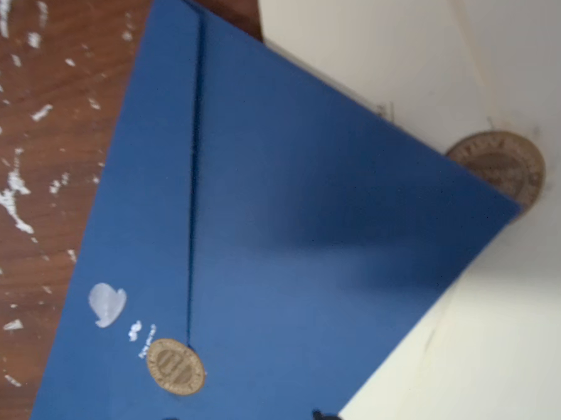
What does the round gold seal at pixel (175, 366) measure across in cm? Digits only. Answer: 2.5
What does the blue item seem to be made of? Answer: It seems to be made of paper or thin card.
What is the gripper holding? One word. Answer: Nothing
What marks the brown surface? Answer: White chips or specks
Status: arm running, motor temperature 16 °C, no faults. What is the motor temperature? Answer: 16 °C
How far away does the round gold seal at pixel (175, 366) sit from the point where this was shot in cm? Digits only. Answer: 16.5
